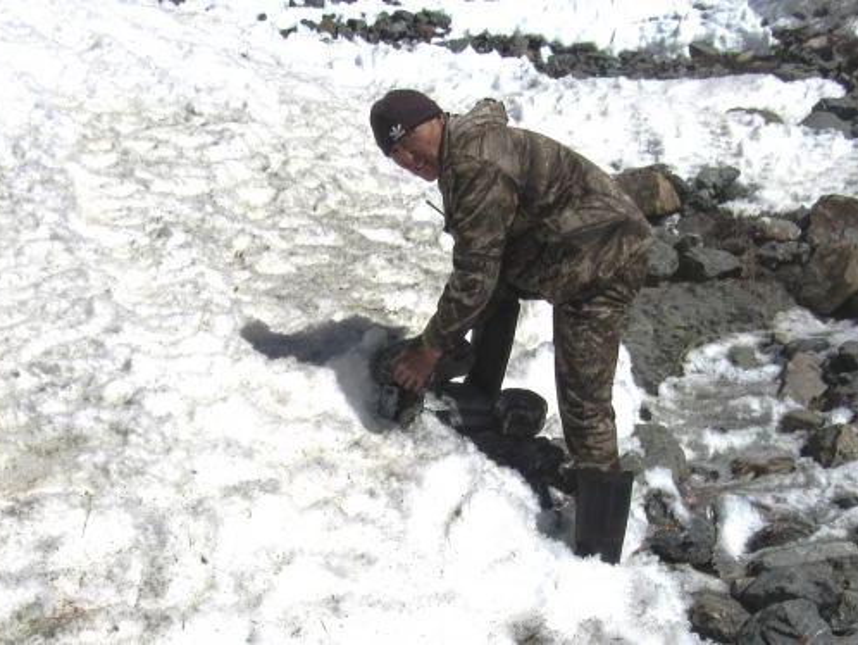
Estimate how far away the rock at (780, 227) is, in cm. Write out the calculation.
Edges: (753, 228), (801, 230)
Real span ≈ 36.9 cm
Apparent span = √((801 − 753)² + (230 − 228)²) = 48 px
Focal length ≈ 970 px
Distance = focal length × real span ÷ apparent span = 970 × 36.9 ÷ 48 = 745.7 cm
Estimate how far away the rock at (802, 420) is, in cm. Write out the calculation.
Edges: (778, 422), (825, 418)
Real span ≈ 27.0 cm
Apparent span = √((825 − 778)² + (422 − 418)²) = 47 px
Distance = focal length × real span ÷ apparent span = 970 × 27.0 ÷ 47 = 557.2 cm
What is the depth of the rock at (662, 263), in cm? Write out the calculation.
Edges: (655, 240), (655, 285)
Real span ≈ 32.5 cm
Apparent span = 285 − 240 = 45 px
Distance = focal length × real span ÷ apparent span = 970 × 32.5 ÷ 45 = 700.6 cm
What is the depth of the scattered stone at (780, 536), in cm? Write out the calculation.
Edges: (748, 544), (813, 529)
Real span ≈ 32.4 cm
Apparent span = √((813 − 748)² + (544 − 529)²) = 67 px
Distance = focal length × real span ÷ apparent span = 970 × 32.4 ÷ 67 = 469.1 cm
